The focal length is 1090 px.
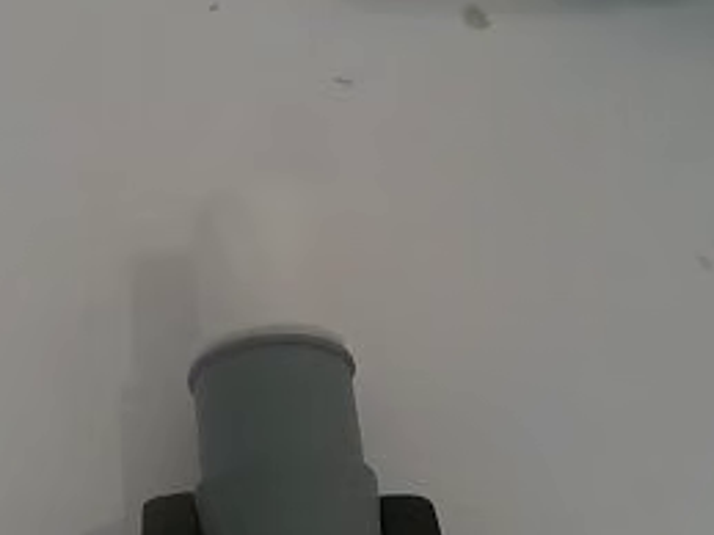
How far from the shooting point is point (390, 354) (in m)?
0.178

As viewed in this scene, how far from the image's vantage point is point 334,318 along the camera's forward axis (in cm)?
17.9

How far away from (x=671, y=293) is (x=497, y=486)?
53mm

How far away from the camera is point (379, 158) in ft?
0.654

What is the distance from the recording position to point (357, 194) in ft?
0.635

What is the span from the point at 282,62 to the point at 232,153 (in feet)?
0.077

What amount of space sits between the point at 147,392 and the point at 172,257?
0.025 meters

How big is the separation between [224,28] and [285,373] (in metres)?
0.077

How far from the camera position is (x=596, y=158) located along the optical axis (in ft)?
0.693

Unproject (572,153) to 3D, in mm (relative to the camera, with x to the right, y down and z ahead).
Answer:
(39, -21, 211)

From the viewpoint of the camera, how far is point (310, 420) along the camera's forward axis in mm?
157

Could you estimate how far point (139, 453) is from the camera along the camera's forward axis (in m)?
0.162

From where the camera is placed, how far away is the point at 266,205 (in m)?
0.187

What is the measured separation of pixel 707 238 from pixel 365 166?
0.212 ft

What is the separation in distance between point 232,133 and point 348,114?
0.022 m

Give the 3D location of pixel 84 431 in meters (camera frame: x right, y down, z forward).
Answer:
(-0.042, 0.025, 0.162)

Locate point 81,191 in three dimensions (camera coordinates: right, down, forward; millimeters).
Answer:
(-46, -13, 181)

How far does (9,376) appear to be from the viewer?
0.163 meters
